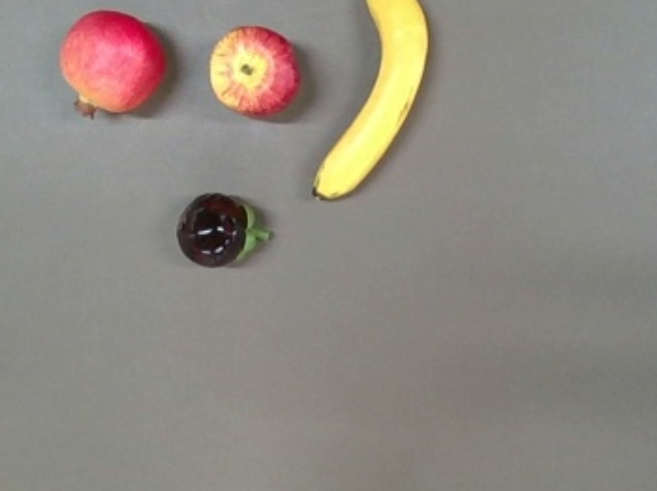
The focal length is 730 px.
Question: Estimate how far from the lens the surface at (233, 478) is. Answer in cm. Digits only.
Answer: 67.4

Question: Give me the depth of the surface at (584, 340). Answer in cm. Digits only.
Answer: 63.1

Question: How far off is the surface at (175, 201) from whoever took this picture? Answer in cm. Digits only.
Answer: 64.4

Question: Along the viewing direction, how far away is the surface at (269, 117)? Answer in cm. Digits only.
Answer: 62.8

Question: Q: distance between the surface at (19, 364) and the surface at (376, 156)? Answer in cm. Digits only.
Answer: 38.1

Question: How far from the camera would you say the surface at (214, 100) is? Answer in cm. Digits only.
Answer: 63.0

